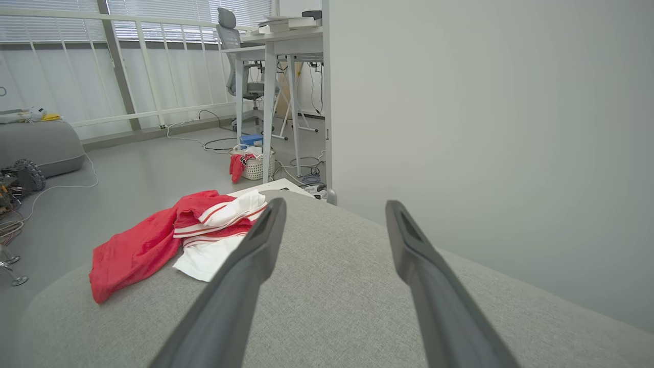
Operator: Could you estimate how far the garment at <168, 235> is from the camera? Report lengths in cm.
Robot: Approximately 40.3 cm.
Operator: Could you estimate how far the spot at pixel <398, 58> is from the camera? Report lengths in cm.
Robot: Approximately 56.4 cm.
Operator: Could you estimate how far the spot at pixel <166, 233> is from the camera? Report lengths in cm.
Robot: Approximately 41.9 cm.
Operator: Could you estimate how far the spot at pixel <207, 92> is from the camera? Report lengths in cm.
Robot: Approximately 293.5 cm.
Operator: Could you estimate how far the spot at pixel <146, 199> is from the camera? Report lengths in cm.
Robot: Approximately 143.9 cm.
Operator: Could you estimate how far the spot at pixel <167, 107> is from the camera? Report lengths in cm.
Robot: Approximately 269.1 cm.
